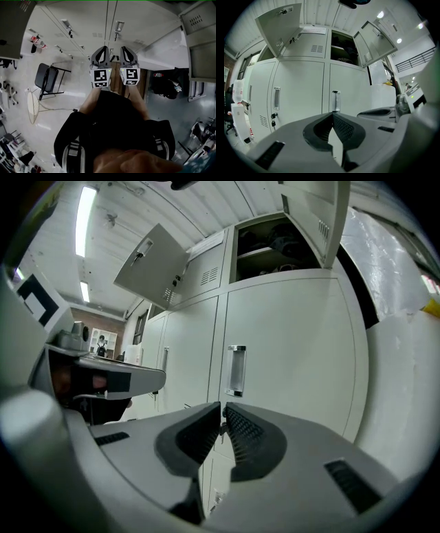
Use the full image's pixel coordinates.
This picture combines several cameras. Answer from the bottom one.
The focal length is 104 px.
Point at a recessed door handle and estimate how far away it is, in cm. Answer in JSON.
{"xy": [235, 370], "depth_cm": 21.6}
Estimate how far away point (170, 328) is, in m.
0.379
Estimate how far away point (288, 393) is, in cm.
15.7
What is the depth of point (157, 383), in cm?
11.4
